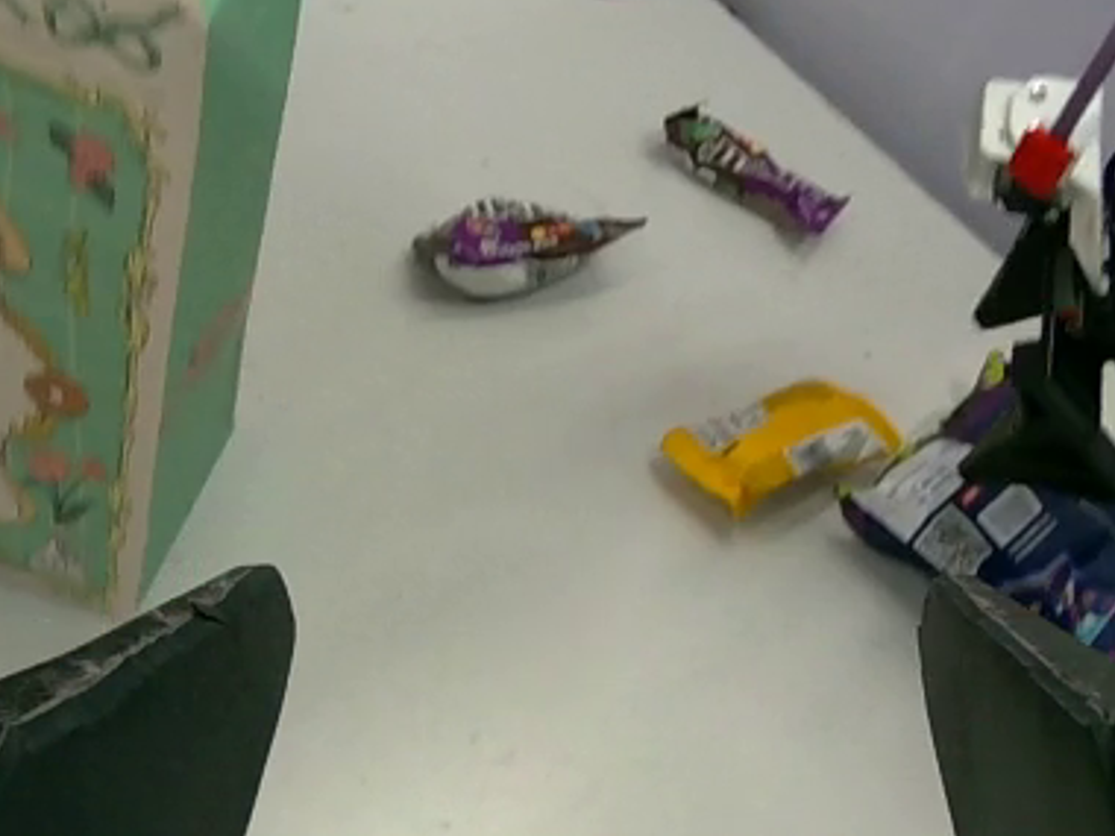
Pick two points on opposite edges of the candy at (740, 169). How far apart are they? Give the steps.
Physical span ≈ 12.4 cm
Endpoints: (667, 124), (829, 224)
Span in pixels = √((829 − 667)² + (224 − 124)²) = 190 px
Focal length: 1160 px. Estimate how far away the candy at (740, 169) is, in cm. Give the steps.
Distance from the camera = focal length × physical span ÷ span in pixels = 1160 × 12.4 ÷ 190 = 75.7 cm
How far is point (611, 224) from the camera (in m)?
0.636
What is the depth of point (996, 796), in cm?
11.8
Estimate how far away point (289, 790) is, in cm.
41.7
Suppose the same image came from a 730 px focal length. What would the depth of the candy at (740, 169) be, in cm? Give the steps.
Distance from the camera = focal length × physical span ÷ span in pixels = 730 × 12.4 ÷ 190 = 47.6 cm
